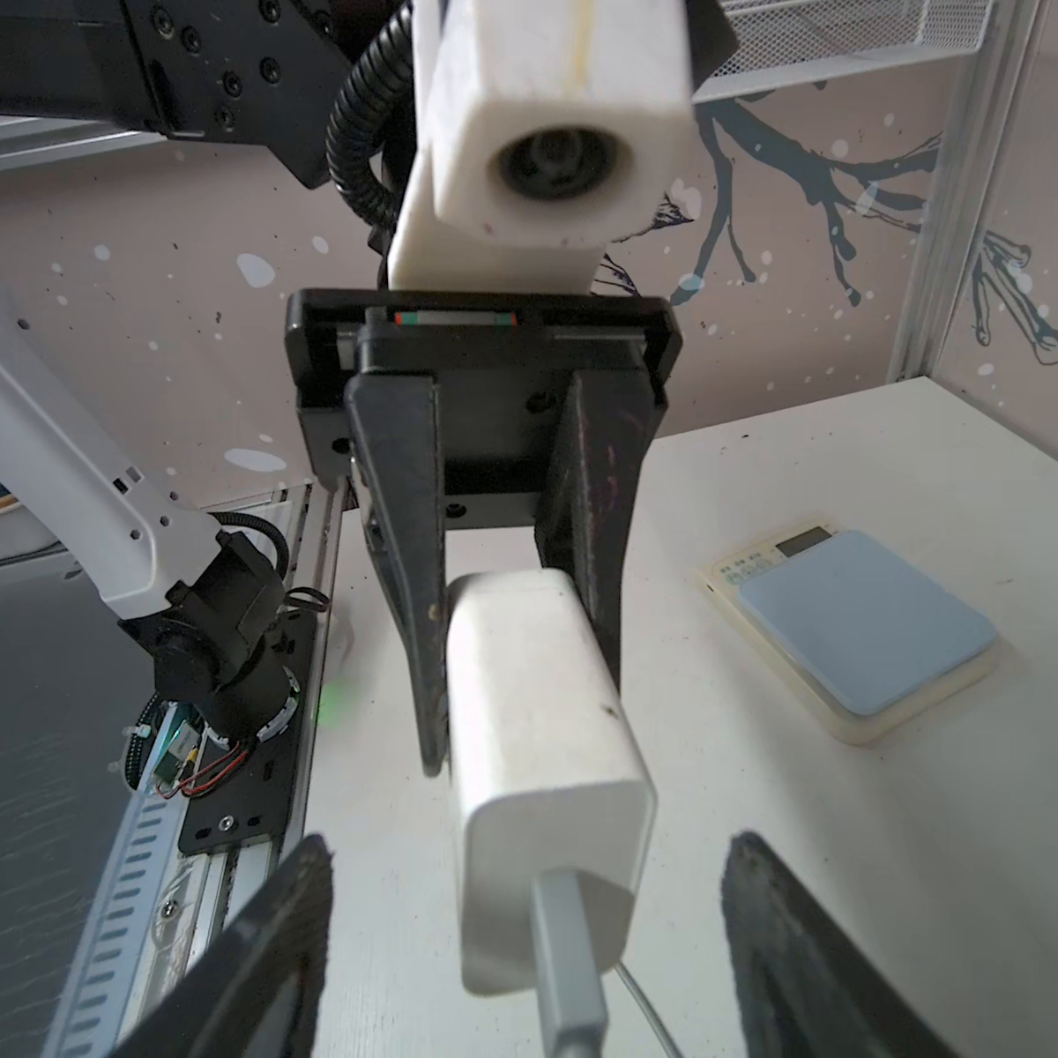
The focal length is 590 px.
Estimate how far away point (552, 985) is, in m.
0.084
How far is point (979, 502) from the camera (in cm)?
54.1
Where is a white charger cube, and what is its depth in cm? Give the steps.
Pixel: (554, 795)
Edge pixels: (453, 785), (648, 775)
Size in pixels = √((648 − 453)² + (785 − 775)²) = 195 px
Real size ≈ 3.1 cm
Depth = focal length × real size ÷ size in pixels = 590 × 3.1 ÷ 195 = 9.4 cm
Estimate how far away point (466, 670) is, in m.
0.111
